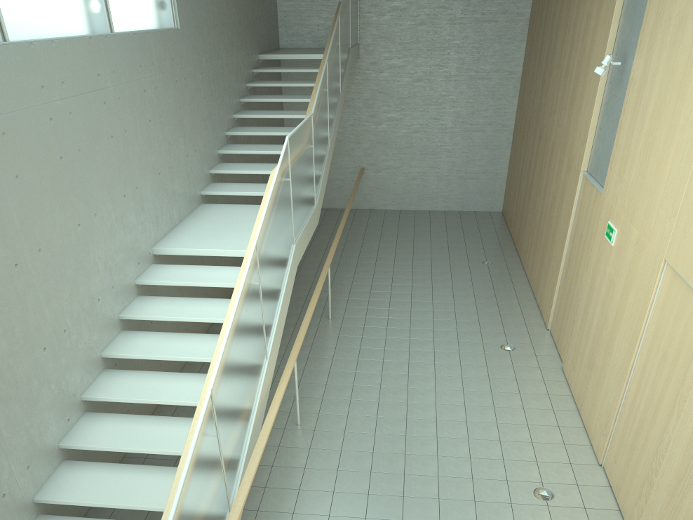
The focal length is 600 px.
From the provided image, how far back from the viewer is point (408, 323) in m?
8.59

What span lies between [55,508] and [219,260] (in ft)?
16.4

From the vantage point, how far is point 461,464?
5536 millimetres

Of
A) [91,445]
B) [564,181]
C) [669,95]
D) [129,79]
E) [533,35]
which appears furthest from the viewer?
[533,35]

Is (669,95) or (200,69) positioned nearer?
(669,95)

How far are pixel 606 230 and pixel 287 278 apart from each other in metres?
3.23

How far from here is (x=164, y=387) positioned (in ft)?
16.8

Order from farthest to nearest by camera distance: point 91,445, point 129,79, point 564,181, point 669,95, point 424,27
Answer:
1. point 424,27
2. point 564,181
3. point 129,79
4. point 669,95
5. point 91,445

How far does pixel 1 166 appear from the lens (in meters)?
4.33

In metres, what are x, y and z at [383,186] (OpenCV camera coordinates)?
(0.80, -1.50, 13.98)

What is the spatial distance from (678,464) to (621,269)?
2.21m

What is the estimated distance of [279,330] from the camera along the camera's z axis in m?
5.69

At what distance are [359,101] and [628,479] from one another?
1018 cm

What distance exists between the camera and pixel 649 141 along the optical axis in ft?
18.2

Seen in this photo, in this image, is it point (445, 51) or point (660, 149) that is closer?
point (660, 149)

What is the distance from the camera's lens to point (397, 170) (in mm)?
13849

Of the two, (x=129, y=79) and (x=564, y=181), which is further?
(x=564, y=181)

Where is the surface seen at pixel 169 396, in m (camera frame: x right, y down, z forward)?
(-1.51, 1.13, 4.98)

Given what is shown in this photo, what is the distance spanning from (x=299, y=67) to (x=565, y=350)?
6791 millimetres

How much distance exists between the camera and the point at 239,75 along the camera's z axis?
10.4 meters

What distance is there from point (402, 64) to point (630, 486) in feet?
33.3

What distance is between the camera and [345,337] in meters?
8.18

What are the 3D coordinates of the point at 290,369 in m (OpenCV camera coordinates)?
(-0.53, 1.00, 5.62)
